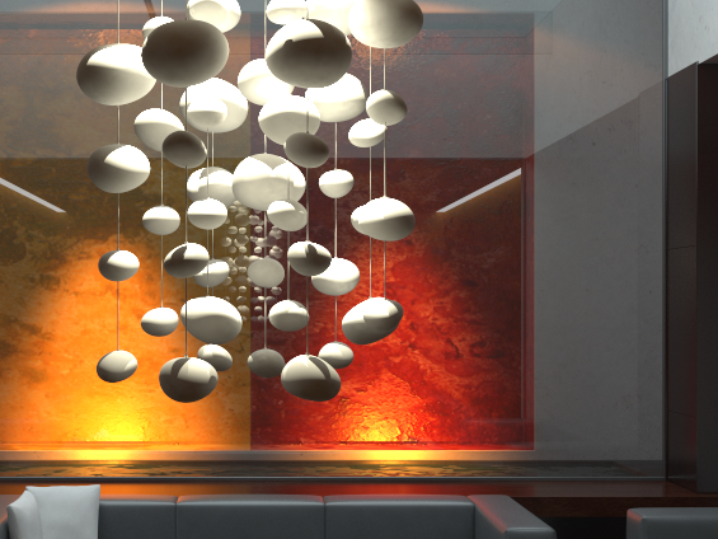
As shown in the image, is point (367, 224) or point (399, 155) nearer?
point (367, 224)

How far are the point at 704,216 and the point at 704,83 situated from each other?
29.3 inches

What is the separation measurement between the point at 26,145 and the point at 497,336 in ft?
10.0

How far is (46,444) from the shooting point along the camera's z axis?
21.6 ft

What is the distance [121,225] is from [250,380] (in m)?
1.21

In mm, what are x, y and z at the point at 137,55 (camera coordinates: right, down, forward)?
(-416, -404, 2108)

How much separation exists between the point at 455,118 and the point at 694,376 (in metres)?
2.02

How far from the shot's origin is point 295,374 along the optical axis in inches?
77.7

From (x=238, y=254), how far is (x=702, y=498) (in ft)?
9.69

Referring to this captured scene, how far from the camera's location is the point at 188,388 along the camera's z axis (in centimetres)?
192

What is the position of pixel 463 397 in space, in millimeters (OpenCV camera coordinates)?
(621, 769, 6839)

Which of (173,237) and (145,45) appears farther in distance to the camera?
(173,237)

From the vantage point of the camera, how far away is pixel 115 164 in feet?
6.86

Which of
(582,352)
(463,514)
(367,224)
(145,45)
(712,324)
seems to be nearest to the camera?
(145,45)

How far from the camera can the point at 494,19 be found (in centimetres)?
693

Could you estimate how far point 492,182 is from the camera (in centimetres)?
690

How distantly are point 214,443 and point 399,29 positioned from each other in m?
4.88

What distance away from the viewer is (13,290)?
6600 millimetres

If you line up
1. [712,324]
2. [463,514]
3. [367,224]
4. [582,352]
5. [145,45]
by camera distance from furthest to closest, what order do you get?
[582,352] > [712,324] > [463,514] > [367,224] > [145,45]

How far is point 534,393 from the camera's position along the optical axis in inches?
271

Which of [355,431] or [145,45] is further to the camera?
[355,431]

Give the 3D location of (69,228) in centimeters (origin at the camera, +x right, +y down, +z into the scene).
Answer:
(-174, -25, 665)

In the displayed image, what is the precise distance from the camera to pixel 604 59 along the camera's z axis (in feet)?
22.9
